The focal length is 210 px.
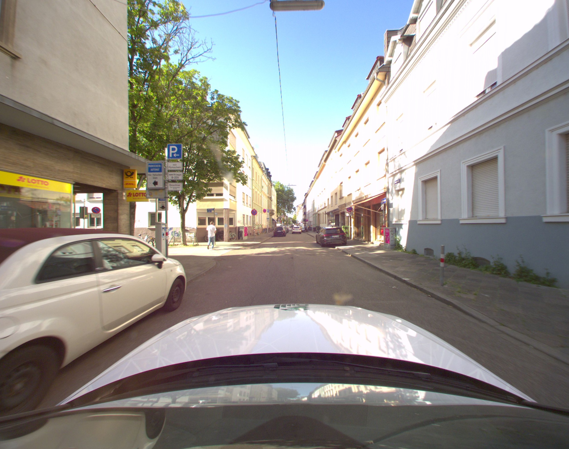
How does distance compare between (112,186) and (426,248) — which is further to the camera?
(426,248)

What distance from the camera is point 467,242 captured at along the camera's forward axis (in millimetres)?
7033

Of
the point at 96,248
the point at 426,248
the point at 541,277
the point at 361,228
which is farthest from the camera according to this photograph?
the point at 361,228

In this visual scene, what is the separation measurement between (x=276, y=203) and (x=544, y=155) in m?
75.5

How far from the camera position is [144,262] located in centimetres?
318

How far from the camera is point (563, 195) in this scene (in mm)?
4707

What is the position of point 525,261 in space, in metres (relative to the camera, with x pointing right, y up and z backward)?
(5.87, -0.94, -5.28)

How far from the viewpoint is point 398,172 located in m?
11.6

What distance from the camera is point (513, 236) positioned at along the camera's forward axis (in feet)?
18.3

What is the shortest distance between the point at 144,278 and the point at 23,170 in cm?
452

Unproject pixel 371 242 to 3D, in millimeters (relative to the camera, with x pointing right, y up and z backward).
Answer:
(6081, -1420, -15558)

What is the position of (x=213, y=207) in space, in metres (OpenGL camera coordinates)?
(-6.94, 1.39, -19.67)

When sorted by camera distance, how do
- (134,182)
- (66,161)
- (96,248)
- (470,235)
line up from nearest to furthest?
1. (96,248)
2. (66,161)
3. (470,235)
4. (134,182)

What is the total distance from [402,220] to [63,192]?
43.0 feet

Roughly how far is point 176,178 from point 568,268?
30.7 feet

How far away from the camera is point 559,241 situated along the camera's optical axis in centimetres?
463

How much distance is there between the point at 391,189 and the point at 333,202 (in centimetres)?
1690

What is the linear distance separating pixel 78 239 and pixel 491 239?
905cm

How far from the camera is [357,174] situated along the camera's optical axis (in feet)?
64.0

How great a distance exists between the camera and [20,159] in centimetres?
465

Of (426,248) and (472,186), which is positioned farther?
(426,248)

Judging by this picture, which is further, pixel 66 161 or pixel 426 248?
pixel 426 248

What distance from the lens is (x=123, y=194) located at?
7489 millimetres
